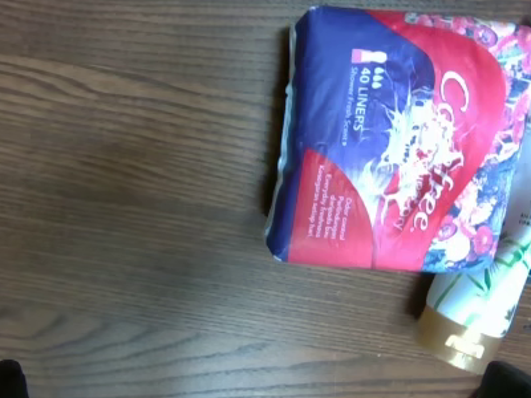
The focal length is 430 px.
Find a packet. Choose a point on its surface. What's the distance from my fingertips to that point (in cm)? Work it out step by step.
Where the fingertips would meet: pixel (239, 385), depth ≈ 9.5 cm
Packet: pixel (412, 86), depth ≈ 20.8 cm
Forward = object depth - fingertip depth = 20.8 - 9.5 = 11.3 cm
Right of the fingertips ≈ 8.3 cm
Down from the fingertips ≈ -10.5 cm
Straight-line distance = sqrt(forward^2 + right^2 + down^2) = sqrt(11.3^2 + 8.3^2 + (-10.5)^2) = 17.5 cm
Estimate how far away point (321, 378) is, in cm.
31.7
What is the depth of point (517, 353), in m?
0.32
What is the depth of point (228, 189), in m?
0.28
